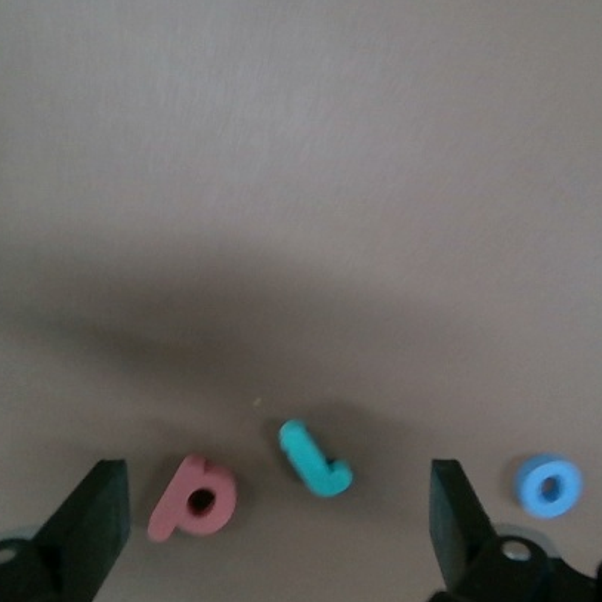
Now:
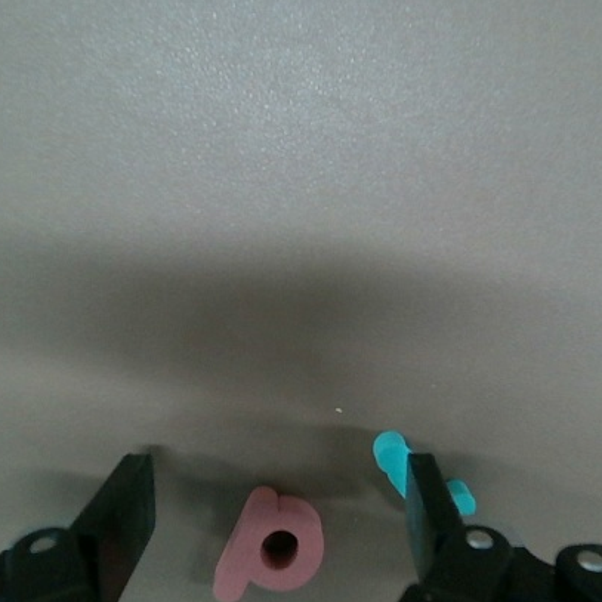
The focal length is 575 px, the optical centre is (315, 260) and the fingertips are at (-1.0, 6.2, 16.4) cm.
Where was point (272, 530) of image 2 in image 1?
[197, 487]
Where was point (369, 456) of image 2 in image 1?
[275, 437]
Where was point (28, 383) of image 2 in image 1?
[22, 363]
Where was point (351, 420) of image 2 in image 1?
[266, 408]
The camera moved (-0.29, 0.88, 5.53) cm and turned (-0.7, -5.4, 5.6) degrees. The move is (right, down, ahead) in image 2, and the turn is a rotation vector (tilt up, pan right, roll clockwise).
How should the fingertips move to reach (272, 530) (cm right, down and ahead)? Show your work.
Same point in image 1: (197, 487)
Lens distortion: small
With the camera's turn undone = (197, 487) rotated by (0.7, 5.4, -5.6) degrees = (275, 484)
Parallax in y = 484 - 530 = -46 px
Pixels from centre = 484 - 260 = 224 px
Depth = (focal length * move down - pixels from centre * move ahead) / parallax = (575 * 0.88 - 224 * 5.53) / (-46) = (506 - 1238.72) / (-46) = -732.72 / (-46) = 15.9 cm
Right of the camera = (x - centre x) * depth / focal length = (272 - 315) * 15.9 / 575 = -1.2 cm
Down from the camera = (y - centre y) * depth / focal length = (530 - 260) * 15.9 / 575 = 7.5 cm
Offset = (right, down, depth) - fingertips = (-1.2, 7.5, 15.9) - (-1.0, 6.2, 16.4) = (-0.2, 1.3, -0.5) cm
Between the fingers? maybe
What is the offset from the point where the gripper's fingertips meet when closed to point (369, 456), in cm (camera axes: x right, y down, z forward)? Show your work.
Same point in image 1: (275, 437)
Lens distortion: small
With the camera's turn undone = (275, 437) rotated by (0.7, 5.4, -5.6) degrees = (346, 430)
Parallax in y = 430 - 456 = -26 px
Pixels from centre = 430 - 260 = 170 px
Depth = (focal length * move down - pixels from centre * move ahead) / parallax = (575 * 0.88 - 170 * 5.53) / (-26) = (506 - 940.1) / (-26) = -434.1 / (-26) = 16.7 cm
Right of the camera = (x - centre x) * depth / focal length = (369 - 315) * 16.7 / 575 = 1.6 cm
Down from the camera = (y - centre y) * depth / focal length = (456 - 260) * 16.7 / 575 = 5.7 cm
Offset = (right, down, depth) - fingertips = (1.6, 5.7, 16.7) - (-1.0, 6.2, 16.4) = (2.6, -0.5, 0.3) cm
Between the fingers? maybe
